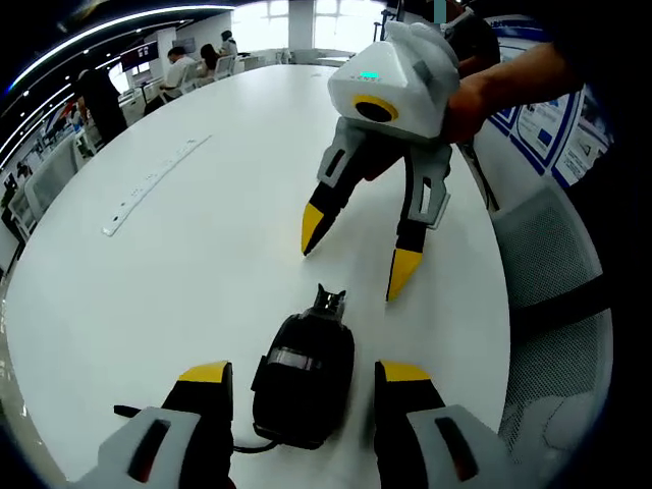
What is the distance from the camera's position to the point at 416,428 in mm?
48

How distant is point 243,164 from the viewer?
0.31m

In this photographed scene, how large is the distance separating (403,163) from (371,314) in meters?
0.28

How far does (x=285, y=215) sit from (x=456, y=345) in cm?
24.0

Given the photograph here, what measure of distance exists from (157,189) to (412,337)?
41.3 centimetres

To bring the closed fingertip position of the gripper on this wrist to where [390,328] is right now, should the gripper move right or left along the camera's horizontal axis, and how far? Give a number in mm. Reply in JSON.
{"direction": "right", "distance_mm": 69}

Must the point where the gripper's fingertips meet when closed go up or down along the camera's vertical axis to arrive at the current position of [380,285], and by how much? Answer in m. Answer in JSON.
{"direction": "up", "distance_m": 0.032}

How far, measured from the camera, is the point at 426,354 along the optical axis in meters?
0.17

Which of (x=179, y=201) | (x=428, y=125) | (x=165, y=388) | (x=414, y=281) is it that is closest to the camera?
(x=428, y=125)

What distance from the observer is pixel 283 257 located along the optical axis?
219 millimetres

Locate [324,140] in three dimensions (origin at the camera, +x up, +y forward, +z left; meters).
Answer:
(0.221, 0.358, -0.022)

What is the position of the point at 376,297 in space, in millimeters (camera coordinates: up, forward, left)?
(-38, 199, -61)

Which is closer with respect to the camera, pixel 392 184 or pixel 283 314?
pixel 283 314

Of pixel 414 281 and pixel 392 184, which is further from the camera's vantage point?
pixel 392 184

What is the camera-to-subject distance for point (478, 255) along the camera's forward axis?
23.2cm

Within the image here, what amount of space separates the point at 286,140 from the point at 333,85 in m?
0.29

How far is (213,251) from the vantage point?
220mm

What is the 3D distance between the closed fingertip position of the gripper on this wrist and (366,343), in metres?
0.07

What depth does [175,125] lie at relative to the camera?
44.1cm

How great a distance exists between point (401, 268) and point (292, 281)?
0.10 metres

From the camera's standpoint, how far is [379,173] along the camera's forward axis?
0.19 meters

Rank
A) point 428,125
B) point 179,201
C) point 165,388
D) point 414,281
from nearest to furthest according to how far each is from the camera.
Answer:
point 428,125 < point 165,388 < point 414,281 < point 179,201

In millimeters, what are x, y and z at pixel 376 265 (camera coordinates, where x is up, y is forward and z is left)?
(-7, 218, -66)

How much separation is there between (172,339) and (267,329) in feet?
0.32

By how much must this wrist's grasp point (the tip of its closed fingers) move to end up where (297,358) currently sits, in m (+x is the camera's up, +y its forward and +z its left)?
(0.010, -0.018, 0.011)

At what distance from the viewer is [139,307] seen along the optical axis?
17.8cm

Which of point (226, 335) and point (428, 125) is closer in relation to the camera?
point (428, 125)
